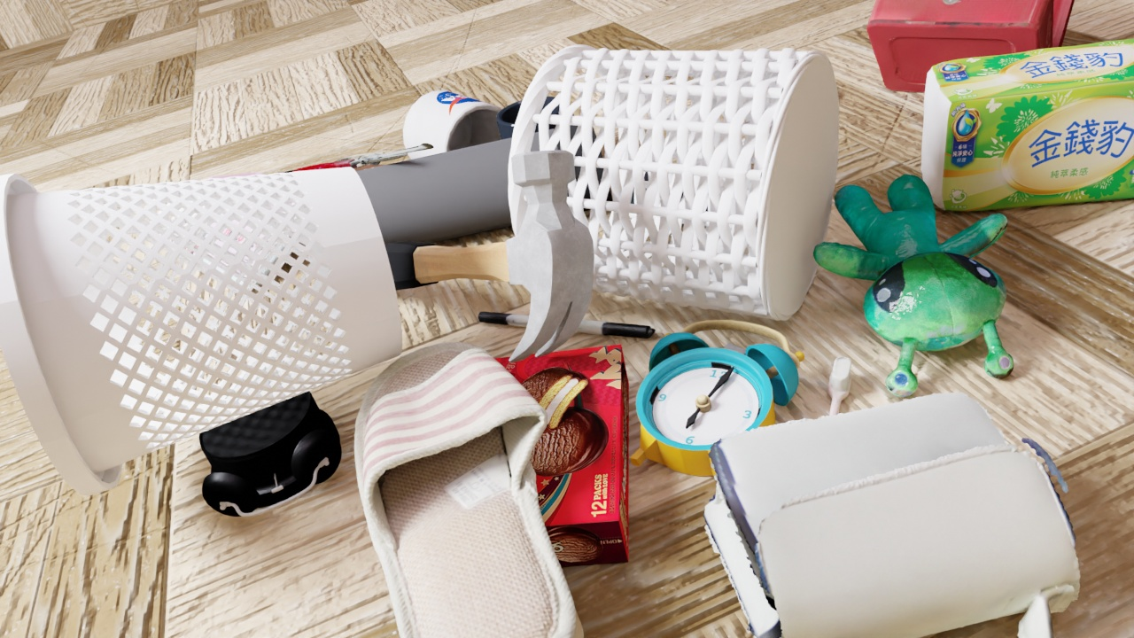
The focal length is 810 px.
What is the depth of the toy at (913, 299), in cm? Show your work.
Edge pixels: (910, 174), (910, 396)
True size across the line of sight ≈ 15.4 cm
Size in the image = 396 - 174 = 222 px
Depth = focal length · true size / size in the image = 810 · 15.4 / 222 = 56.2 cm
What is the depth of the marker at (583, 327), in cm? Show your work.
Edge pixels: (477, 317), (655, 333)
True size across the line of sight ≈ 14.0 cm
Size in the image = √((655 - 477)² + (333 - 317)²) = 179 px
Depth = focal length · true size / size in the image = 810 · 14.0 / 179 = 63.4 cm
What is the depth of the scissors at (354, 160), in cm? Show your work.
Edge pixels: (288, 171), (432, 145)
True size across the line of sight ≈ 14.7 cm
Size in the image = √((432 - 288)² + (171 - 145)²) = 146 px
Depth = focal length · true size / size in the image = 810 · 14.7 / 146 = 81.6 cm
